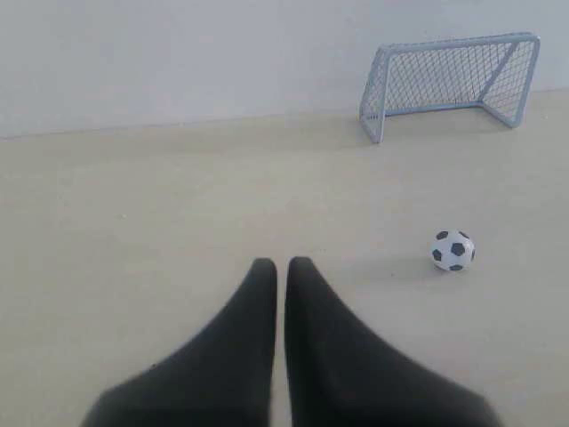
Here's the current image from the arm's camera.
Of the spot at (34, 338) and the spot at (236, 320), the lower depth value goes to the spot at (236, 320).
Measured from the camera, the spot at (137, 359) is 0.323m away.
The photo places the spot at (200, 309) at a depth of 0.361m.
